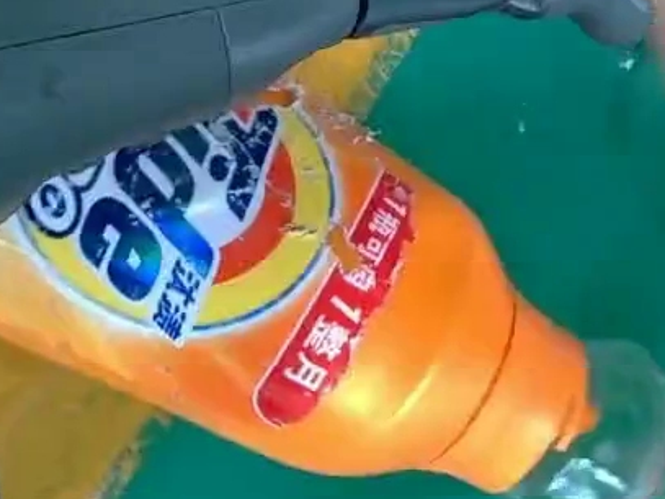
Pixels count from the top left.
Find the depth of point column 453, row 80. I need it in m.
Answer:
0.225 m.
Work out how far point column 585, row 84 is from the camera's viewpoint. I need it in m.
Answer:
0.232 m.
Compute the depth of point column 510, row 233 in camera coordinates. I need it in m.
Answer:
0.220 m.
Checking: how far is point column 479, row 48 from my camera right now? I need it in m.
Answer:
0.229 m.
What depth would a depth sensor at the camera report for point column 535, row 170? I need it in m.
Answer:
0.224 m.
